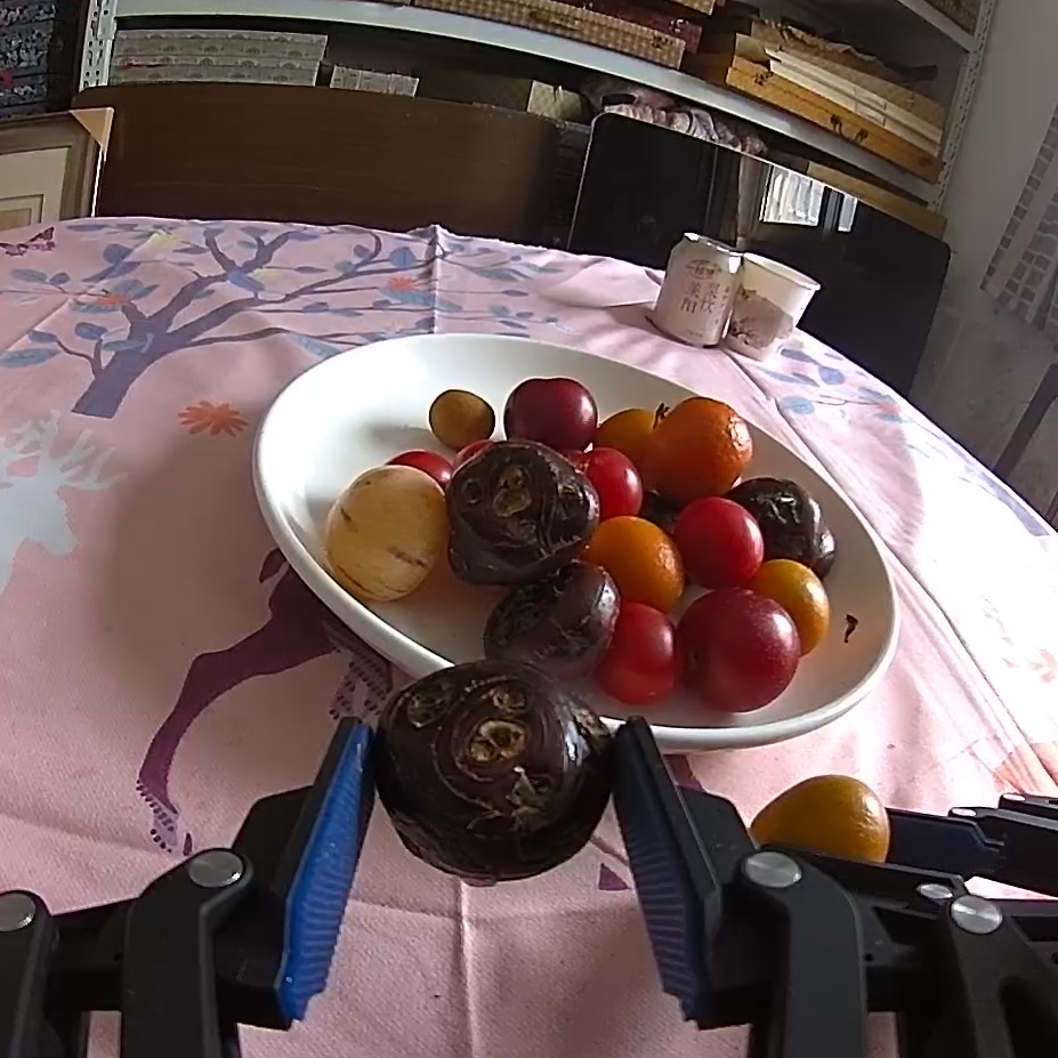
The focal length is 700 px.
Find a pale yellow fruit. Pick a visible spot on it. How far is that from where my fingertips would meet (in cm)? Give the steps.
Where the fingertips would meet: pixel (490, 747), depth ≈ 13.1 cm
Pale yellow fruit: pixel (389, 526), depth ≈ 19.9 cm
Forward = object depth - fingertip depth = 19.9 - 13.1 = 6.8 cm
Right of the fingertips ≈ -2.9 cm
Down from the fingertips ≈ -4.5 cm
Straight-line distance = sqrt(forward^2 + right^2 + down^2) = sqrt(6.8^2 + (-2.9)^2 + (-4.5)^2) = 8.7 cm
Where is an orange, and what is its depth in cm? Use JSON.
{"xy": [821, 814], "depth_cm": 14.9}
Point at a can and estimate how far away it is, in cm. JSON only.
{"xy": [701, 268], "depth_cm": 53.6}
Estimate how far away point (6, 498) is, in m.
0.23
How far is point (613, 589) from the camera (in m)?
0.20
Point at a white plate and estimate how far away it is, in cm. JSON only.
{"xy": [352, 412], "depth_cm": 29.3}
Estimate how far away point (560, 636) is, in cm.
18.8
